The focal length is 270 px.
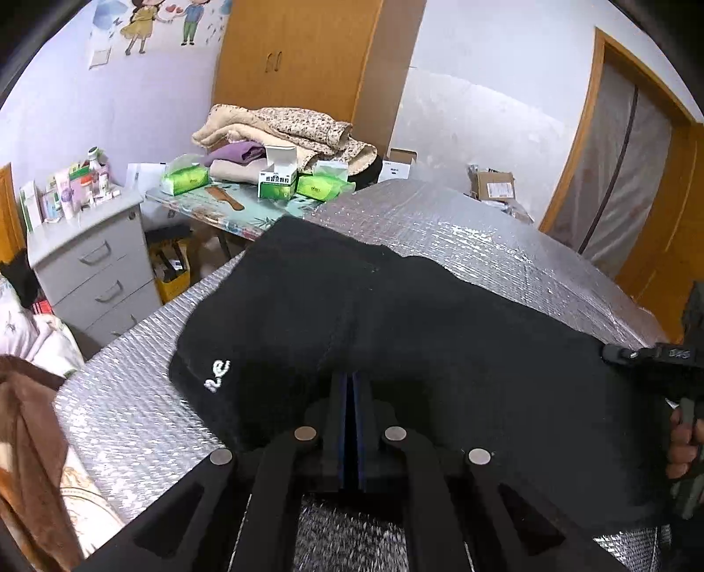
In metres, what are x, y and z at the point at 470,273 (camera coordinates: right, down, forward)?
(0.124, -0.036, 0.255)

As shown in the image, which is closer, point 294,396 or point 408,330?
point 294,396

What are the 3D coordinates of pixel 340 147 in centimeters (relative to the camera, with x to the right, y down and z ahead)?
(-2.4, -46.3, 68.0)

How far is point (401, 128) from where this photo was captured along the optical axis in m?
1.232

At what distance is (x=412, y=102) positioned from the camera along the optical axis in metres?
1.116

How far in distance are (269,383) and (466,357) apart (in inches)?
3.95

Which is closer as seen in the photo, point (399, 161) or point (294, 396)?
point (294, 396)

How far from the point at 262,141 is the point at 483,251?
676 mm

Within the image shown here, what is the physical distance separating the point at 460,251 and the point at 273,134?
2.169 ft

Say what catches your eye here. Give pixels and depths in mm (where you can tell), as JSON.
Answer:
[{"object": "brown cloth", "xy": [31, 440]}, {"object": "small white logo", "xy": [218, 371], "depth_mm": 111}, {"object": "silver foil-covered table", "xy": [462, 233], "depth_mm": 337}, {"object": "black garment", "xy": [396, 317], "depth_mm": 145}]

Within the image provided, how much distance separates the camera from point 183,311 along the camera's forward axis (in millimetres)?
156

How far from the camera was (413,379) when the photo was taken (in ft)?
0.403

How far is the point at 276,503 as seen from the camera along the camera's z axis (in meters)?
0.049

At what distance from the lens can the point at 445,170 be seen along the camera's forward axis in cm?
126.4

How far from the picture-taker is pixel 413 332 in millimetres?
140

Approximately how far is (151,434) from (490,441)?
0.161 metres

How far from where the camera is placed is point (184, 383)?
0.110 meters

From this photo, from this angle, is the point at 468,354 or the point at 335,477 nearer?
the point at 335,477
